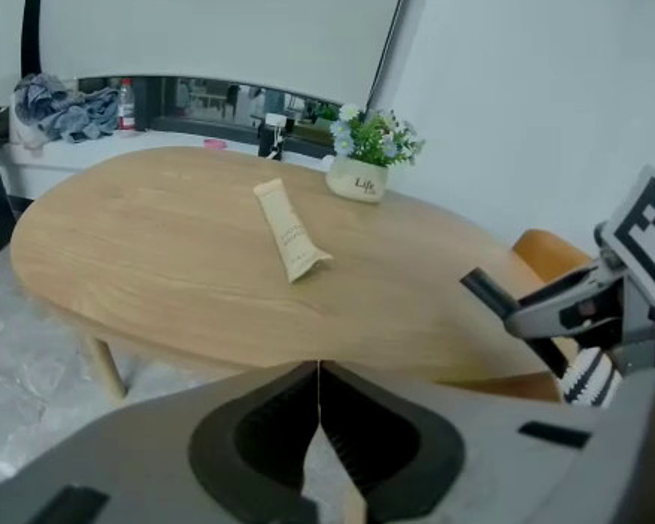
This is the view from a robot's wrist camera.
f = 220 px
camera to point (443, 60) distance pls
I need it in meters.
0.458 meters
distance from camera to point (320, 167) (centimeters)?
79.1 centimeters
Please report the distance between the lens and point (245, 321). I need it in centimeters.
16.9 centimeters
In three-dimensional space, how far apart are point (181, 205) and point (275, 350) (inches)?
9.3 inches
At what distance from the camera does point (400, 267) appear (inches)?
11.6 inches
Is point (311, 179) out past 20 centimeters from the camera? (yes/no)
Yes
